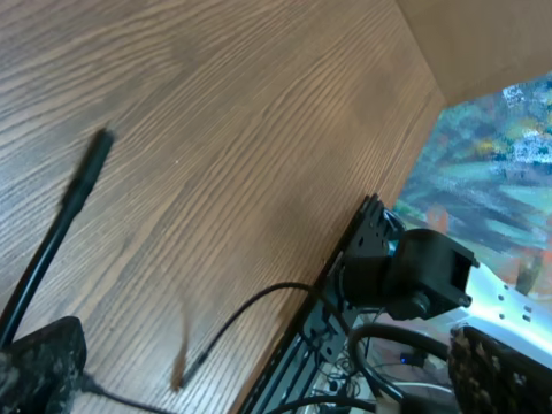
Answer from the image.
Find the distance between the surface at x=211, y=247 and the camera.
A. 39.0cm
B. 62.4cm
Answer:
A
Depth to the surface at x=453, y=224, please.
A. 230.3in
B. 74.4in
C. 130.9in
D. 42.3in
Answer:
D
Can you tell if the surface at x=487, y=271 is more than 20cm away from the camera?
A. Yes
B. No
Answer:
A
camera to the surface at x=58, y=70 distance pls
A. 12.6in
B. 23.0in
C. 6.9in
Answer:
A
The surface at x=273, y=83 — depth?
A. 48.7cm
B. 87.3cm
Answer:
A
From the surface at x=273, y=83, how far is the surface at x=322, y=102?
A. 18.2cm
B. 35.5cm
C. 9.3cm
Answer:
C
